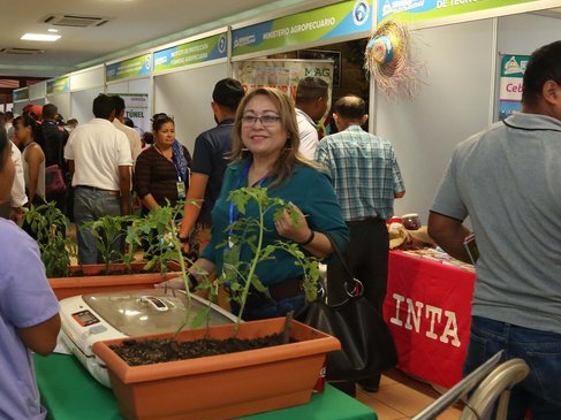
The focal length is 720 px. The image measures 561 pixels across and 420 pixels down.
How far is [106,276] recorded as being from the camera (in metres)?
2.06

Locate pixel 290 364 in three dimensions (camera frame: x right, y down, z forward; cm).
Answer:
(2, 30, 143)

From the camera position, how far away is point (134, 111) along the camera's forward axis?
9.58m

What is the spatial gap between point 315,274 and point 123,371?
532mm

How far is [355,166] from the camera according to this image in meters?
3.79

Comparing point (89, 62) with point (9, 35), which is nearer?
point (9, 35)

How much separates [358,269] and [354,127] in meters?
0.76

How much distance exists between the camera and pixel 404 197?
504 centimetres

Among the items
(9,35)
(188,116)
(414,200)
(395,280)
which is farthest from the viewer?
(9,35)

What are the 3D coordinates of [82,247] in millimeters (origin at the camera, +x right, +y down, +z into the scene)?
(-1309, 253, 4652)

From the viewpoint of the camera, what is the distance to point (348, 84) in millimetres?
6720

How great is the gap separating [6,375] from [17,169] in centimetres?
357

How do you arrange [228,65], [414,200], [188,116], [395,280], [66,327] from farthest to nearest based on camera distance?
[188,116], [228,65], [414,200], [395,280], [66,327]

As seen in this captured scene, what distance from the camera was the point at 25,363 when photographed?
1.31m

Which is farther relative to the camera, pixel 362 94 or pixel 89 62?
pixel 89 62

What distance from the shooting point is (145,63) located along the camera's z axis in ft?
31.0

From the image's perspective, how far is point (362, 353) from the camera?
7.33 feet

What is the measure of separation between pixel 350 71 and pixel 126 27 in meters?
5.30

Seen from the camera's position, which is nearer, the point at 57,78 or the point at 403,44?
the point at 403,44

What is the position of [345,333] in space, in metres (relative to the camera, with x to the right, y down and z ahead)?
(0.19, 0.37, 2.19)

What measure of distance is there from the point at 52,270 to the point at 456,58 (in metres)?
3.13

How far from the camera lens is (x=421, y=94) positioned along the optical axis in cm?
478

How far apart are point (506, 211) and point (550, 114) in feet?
0.87
